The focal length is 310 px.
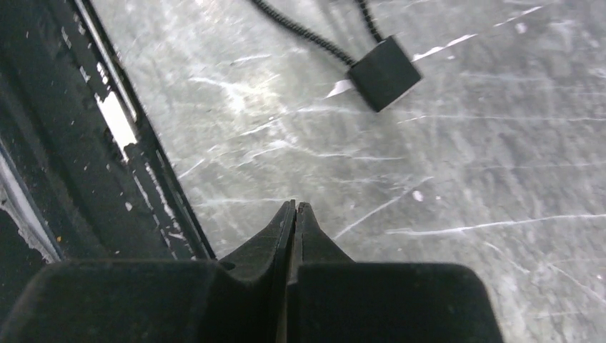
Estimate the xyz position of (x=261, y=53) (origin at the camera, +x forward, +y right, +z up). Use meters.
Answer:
(0.185, -0.028, 0.070)

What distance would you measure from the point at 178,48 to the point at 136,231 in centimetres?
10.7

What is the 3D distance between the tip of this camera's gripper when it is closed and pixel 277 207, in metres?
0.04

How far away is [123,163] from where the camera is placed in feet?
0.57

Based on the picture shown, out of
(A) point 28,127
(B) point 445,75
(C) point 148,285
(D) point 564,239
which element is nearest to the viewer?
(C) point 148,285

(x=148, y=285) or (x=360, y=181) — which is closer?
(x=148, y=285)

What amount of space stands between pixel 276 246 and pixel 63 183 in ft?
0.48

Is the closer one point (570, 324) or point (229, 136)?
point (229, 136)

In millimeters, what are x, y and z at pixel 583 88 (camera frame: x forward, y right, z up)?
(232, 208, 61)

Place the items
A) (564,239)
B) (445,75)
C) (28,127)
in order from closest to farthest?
(28,127) → (445,75) → (564,239)

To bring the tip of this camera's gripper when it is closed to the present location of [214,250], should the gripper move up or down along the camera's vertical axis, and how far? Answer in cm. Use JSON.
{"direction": "down", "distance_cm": 2.9}

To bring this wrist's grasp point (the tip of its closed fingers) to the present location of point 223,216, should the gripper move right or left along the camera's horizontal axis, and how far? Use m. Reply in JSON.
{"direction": "left", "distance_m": 0.045}

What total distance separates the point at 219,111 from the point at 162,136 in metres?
0.04

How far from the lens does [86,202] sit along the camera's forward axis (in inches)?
6.66

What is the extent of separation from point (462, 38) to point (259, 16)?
137 mm

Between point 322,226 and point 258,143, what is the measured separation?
6.6 centimetres

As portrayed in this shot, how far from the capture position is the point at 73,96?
166mm

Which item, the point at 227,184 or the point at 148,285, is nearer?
the point at 148,285

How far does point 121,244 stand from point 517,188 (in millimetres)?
264

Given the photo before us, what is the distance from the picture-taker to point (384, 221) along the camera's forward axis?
20.5 centimetres

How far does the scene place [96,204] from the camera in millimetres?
170

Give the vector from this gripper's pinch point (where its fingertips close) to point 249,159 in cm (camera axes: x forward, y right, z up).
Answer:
(3.7, -3.0, 2.5)

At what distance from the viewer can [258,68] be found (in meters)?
0.18

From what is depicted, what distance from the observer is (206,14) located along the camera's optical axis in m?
0.18

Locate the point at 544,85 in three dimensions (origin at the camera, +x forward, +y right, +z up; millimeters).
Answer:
(225, 173, 62)

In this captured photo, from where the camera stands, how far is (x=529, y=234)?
0.23 m

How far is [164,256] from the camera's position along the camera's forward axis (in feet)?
0.59
